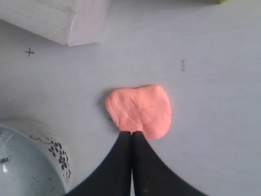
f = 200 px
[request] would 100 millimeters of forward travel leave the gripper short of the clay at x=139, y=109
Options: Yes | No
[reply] No
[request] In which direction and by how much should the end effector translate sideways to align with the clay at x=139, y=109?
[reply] 8 millimeters right
